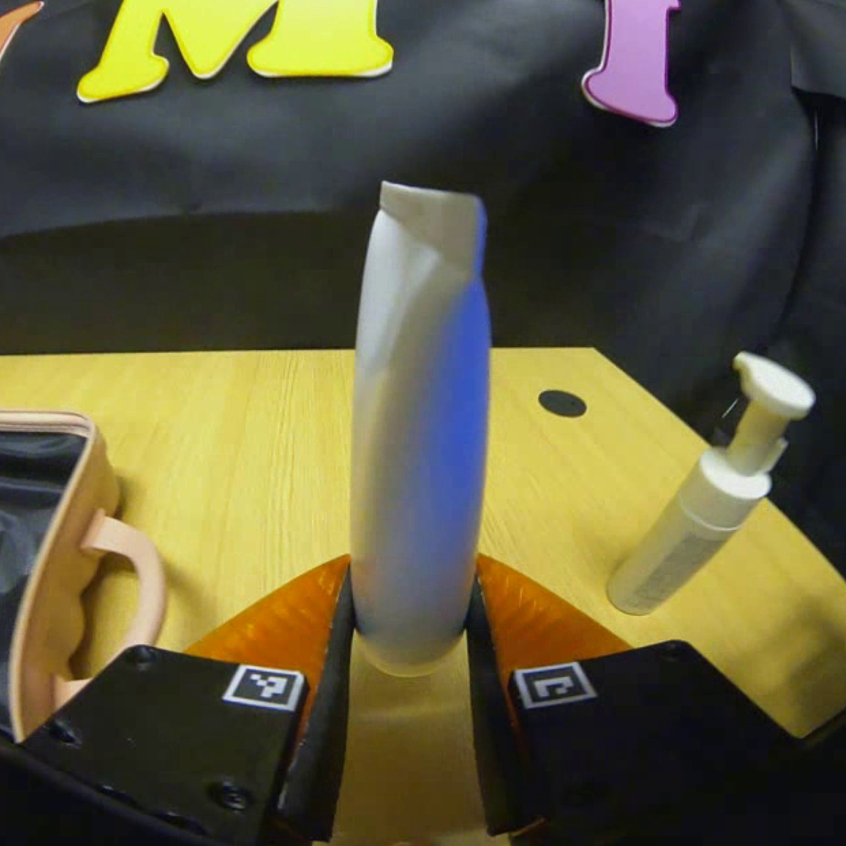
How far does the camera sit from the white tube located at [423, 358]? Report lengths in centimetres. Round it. 8
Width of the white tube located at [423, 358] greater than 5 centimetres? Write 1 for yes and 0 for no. 0
